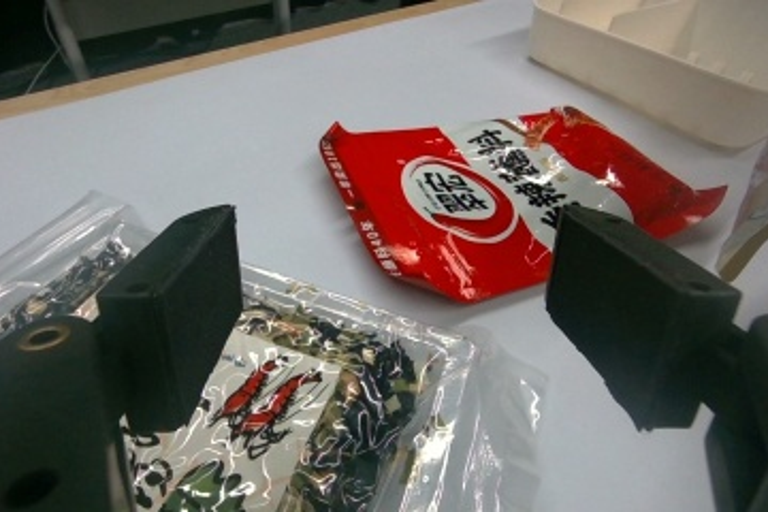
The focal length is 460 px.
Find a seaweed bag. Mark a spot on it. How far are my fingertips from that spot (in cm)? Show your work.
Where the fingertips would meet: pixel (387, 236), depth ≈ 10.8 cm
Seaweed bag: pixel (455, 193), depth ≈ 29.2 cm
Ahead = object depth - fingertip depth = 29.2 - 10.8 = 18.4 cm
Right of the fingertips ≈ 5.1 cm
Down from the fingertips ≈ -3.5 cm
Total distance = √(ahead² + right² + down²) = √(18.4² + 5.1² + (-3.5)²) = 19.4 cm
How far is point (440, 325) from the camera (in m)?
0.224
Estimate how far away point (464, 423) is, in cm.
18.5
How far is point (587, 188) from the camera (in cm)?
28.6
